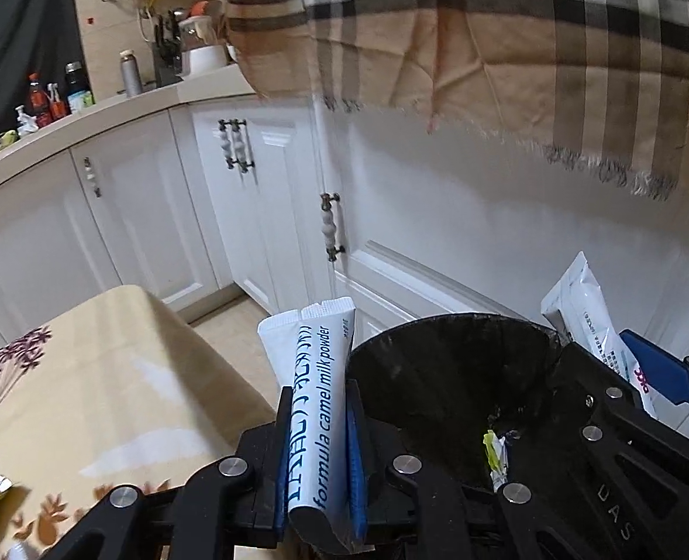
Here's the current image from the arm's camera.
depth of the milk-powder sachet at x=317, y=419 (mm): 88
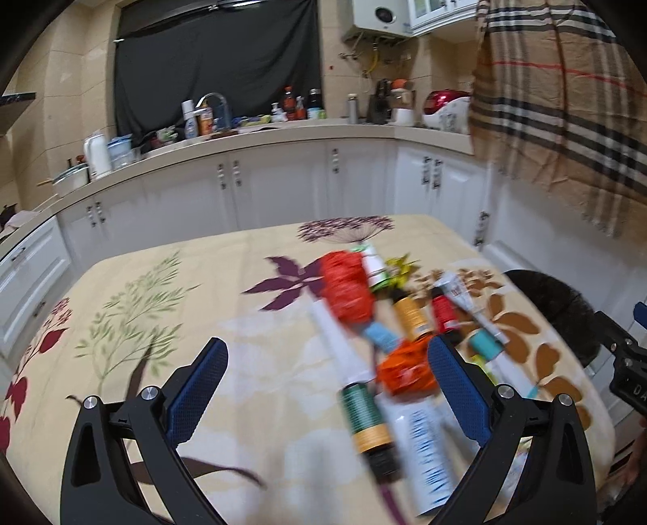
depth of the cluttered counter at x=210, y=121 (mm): 1261
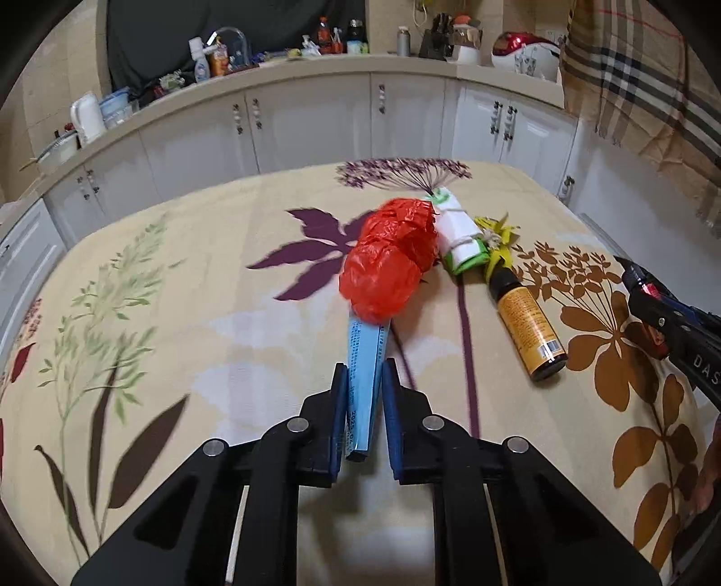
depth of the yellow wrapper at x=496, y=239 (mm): 179
